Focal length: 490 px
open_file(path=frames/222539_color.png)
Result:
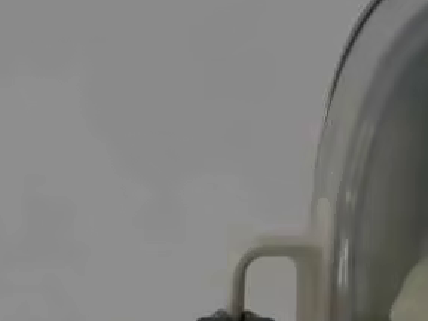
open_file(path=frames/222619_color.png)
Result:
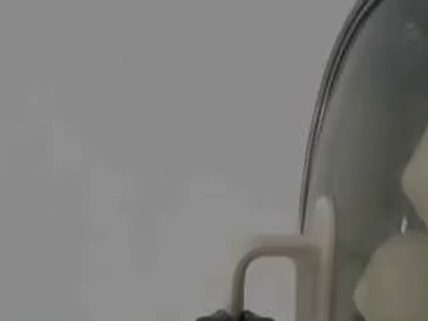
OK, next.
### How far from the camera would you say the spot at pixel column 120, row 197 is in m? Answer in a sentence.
The camera depth at the spot at pixel column 120, row 197 is 0.530 meters.

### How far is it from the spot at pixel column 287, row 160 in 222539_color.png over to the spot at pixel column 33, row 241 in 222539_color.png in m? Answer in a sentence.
Between the spot at pixel column 287, row 160 in 222539_color.png and the spot at pixel column 33, row 241 in 222539_color.png, the distance is 0.296 meters.

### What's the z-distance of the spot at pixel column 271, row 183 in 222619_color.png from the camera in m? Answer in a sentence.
Along the camera's viewing axis, the spot at pixel column 271, row 183 in 222619_color.png is 0.548 meters out.

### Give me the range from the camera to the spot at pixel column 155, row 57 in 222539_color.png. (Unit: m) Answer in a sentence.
The camera is separated from the spot at pixel column 155, row 57 in 222539_color.png by 0.544 meters.

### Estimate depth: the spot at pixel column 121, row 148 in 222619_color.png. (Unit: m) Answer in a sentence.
In camera coordinates, the spot at pixel column 121, row 148 in 222619_color.png has a depth of 0.533 meters.

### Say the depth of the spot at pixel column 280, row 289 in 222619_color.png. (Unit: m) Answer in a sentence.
Measured from the camera, the spot at pixel column 280, row 289 in 222619_color.png is 0.552 meters away.

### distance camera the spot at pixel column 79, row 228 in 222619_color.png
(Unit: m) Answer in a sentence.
The distance between the lens and the spot at pixel column 79, row 228 in 222619_color.png is 0.526 meters.

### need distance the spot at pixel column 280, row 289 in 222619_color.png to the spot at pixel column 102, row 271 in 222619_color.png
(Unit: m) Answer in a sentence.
The spot at pixel column 102, row 271 in 222619_color.png lies at a distance from the spot at pixel column 280, row 289 in 222619_color.png of about 0.202 meters.

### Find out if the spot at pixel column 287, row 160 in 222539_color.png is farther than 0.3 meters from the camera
yes

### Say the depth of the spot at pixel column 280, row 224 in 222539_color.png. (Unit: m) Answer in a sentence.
The spot at pixel column 280, row 224 in 222539_color.png appears at a camera distance of 0.543 meters.

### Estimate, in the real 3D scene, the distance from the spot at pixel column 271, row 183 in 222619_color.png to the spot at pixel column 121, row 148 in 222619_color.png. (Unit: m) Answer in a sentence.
Measured in 3D, the distance from the spot at pixel column 271, row 183 in 222619_color.png to the spot at pixel column 121, row 148 in 222619_color.png is 0.170 meters.

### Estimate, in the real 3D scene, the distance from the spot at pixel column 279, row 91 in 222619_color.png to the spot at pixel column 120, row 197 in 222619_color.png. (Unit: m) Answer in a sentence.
The actual distance between the spot at pixel column 279, row 91 in 222619_color.png and the spot at pixel column 120, row 197 in 222619_color.png is close to 0.211 meters.

